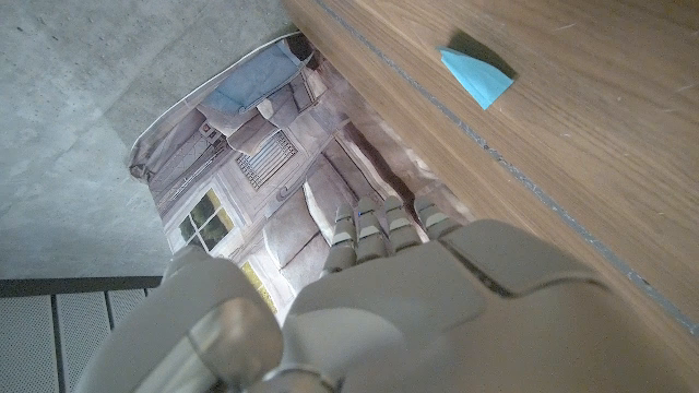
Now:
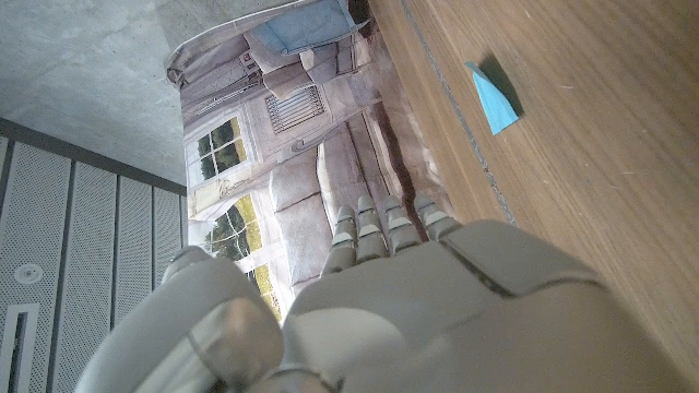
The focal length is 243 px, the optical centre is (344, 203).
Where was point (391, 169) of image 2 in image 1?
[382, 182]
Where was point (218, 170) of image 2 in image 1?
[208, 248]
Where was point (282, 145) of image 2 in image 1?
[266, 199]
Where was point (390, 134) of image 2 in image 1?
[370, 149]
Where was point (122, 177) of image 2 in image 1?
[111, 292]
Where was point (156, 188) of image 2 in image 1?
[149, 289]
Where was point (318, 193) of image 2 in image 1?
[318, 233]
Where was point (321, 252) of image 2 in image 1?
hidden
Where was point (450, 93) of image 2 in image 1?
[420, 87]
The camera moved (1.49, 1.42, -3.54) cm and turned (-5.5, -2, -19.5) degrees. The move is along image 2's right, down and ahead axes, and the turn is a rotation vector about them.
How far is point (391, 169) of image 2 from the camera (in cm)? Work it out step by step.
Match in image 1: (382, 182)
Lens distortion: small
Without the rotation = (382, 182) rotated by (5.5, 2, 19.5) degrees = (400, 174)
Parallax in x = 400 - 391 = 9 px, too small to triangulate
Depth by eye ≈ 64.2 cm
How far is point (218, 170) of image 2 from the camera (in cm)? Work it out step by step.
Match in image 1: (208, 248)
Lens distortion: small
Without the rotation = (208, 248) rotated by (5.5, 2, 19.5) degrees = (216, 179)
Parallax in y = 179 - 170 = 9 px, too small to triangulate
Depth by eye ≈ 85.5 cm
